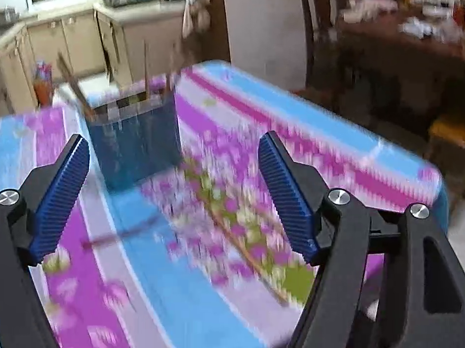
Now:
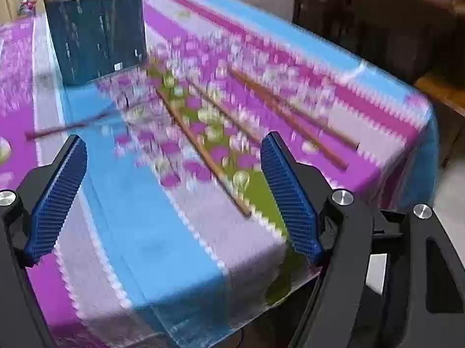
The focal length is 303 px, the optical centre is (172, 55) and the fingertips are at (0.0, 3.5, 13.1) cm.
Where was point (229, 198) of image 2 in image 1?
[270, 292]
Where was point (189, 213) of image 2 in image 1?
[237, 304]
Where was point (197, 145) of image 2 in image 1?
[239, 246]
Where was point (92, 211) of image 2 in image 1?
[157, 311]
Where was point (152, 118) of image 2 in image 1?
[197, 223]
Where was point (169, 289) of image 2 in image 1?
out of view
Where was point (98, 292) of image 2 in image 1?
out of view
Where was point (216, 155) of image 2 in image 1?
[256, 253]
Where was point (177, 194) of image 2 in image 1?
[227, 291]
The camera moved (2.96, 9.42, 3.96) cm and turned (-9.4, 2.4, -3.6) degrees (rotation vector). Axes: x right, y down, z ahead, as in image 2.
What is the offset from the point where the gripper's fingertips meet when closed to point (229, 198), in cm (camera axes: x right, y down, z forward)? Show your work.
Same point in image 1: (270, 292)
Lens distortion: too large to triangulate
Depth ≈ 25.5 cm
Right of the camera ≈ 5.3 cm
Down from the camera ≈ 13.3 cm
From the fingertips = (right, down, depth) - fingertips = (5.3, 13.3, 25.5) - (0.0, 3.5, 13.1) = (5.3, 9.8, 12.4) cm
Between the fingers? no
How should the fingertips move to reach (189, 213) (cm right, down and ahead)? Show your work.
Same point in image 1: (237, 304)
Lens distortion: too large to triangulate
Depth ≈ 24.5 cm
Right of the camera ≈ 1.5 cm
Down from the camera ≈ 14.1 cm
From the fingertips = (right, down, depth) - fingertips = (1.5, 14.1, 24.5) - (0.0, 3.5, 13.1) = (1.5, 10.6, 11.4) cm
Between the fingers? no
